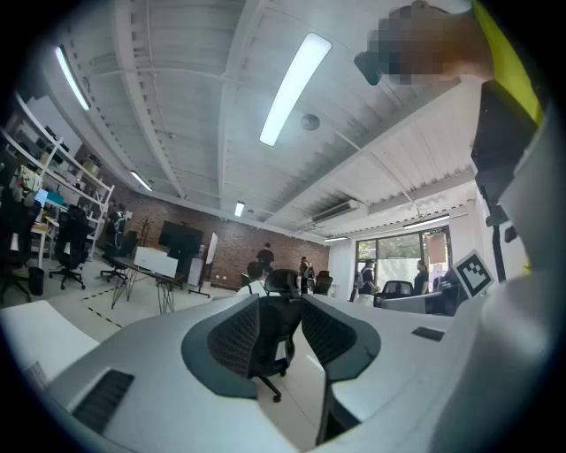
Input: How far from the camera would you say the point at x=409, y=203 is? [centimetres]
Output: about 219.1 centimetres
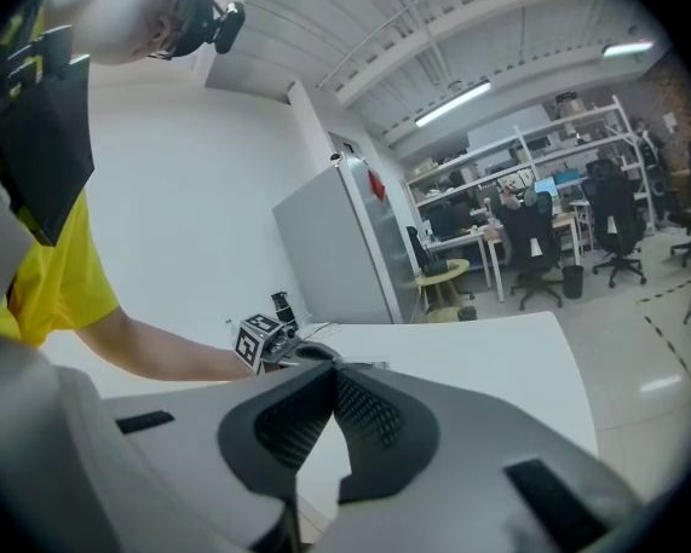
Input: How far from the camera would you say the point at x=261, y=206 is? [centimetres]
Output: about 107.9 centimetres
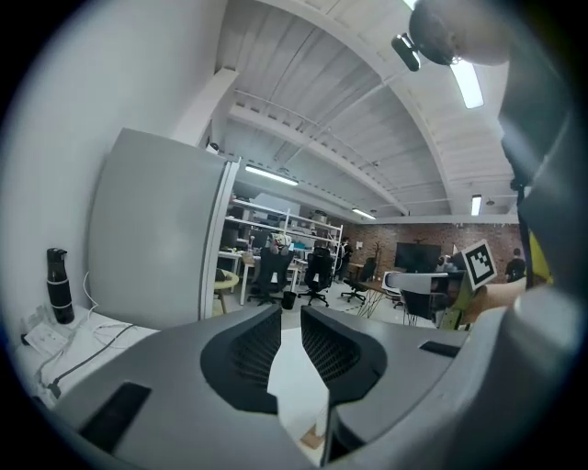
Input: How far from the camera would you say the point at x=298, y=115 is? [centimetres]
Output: about 159.4 centimetres
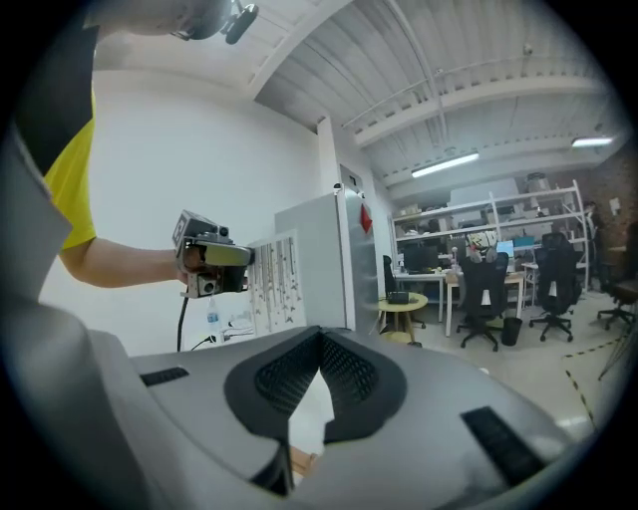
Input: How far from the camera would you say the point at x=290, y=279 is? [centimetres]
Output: about 15.5 centimetres
